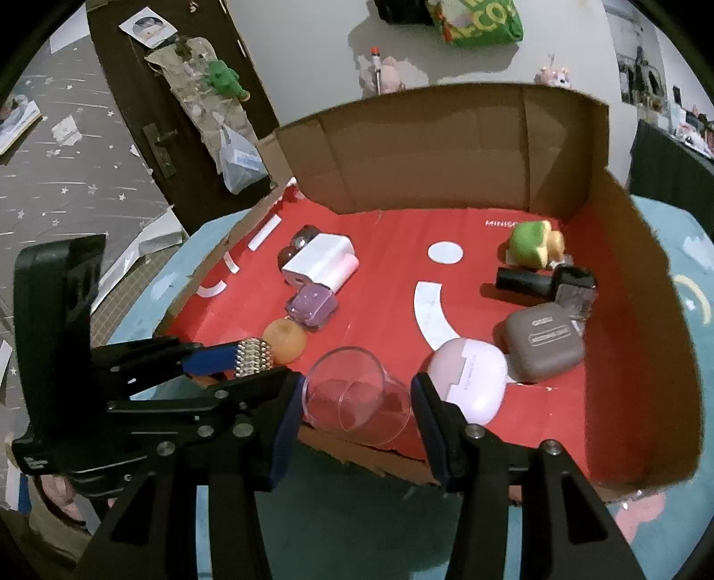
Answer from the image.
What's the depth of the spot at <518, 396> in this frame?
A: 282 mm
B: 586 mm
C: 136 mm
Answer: C
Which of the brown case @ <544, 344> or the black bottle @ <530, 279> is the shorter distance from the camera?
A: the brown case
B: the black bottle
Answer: A
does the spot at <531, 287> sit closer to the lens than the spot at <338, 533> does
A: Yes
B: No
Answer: B
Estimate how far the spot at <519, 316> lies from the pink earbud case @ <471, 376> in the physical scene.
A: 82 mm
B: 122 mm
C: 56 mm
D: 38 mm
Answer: C
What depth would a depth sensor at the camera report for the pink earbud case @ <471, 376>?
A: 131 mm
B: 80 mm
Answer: A
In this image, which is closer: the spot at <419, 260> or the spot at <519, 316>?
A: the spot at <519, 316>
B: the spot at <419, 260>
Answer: A
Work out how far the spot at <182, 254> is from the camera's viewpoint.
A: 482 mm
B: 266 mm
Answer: A
